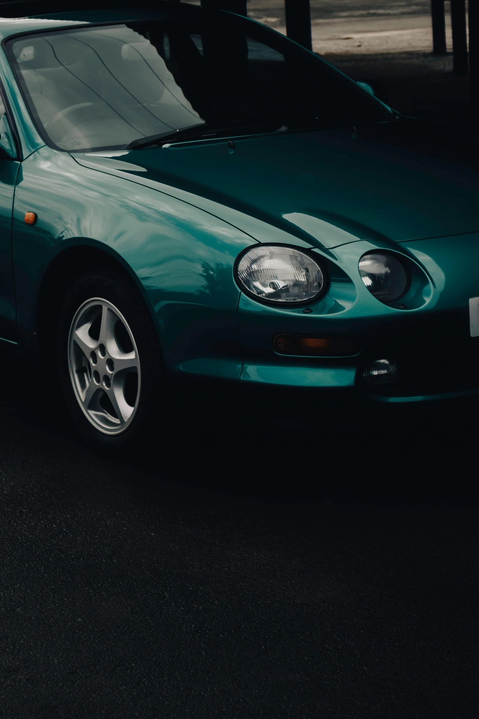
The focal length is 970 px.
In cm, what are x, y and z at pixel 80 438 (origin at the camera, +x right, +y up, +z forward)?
(-63, -31, 385)

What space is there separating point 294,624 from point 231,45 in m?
3.12

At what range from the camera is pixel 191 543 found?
3.03 metres

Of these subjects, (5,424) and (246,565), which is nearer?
(246,565)

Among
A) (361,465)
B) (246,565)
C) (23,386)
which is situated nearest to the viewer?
(246,565)

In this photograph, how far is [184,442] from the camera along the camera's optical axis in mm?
3771

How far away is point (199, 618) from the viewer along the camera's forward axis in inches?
102

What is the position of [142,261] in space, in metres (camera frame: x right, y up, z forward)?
(-0.33, 0.33, 3.29)

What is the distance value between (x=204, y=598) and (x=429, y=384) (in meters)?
1.01

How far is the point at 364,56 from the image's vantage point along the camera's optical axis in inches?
798

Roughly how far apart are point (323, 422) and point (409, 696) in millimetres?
1067

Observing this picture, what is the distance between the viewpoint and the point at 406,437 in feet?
12.2

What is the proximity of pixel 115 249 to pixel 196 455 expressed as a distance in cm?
84

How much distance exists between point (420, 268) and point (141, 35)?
202cm

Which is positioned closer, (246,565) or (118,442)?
(246,565)

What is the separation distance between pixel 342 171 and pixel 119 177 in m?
0.82

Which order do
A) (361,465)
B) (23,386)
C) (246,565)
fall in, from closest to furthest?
(246,565) → (361,465) → (23,386)

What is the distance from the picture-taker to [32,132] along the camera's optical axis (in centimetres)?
388

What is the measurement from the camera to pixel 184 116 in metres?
4.11

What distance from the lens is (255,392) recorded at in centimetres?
313

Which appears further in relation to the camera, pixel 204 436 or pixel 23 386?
pixel 23 386

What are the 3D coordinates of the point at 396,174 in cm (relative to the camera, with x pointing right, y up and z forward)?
(59, 69, 363)

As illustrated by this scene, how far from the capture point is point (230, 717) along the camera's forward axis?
7.14ft
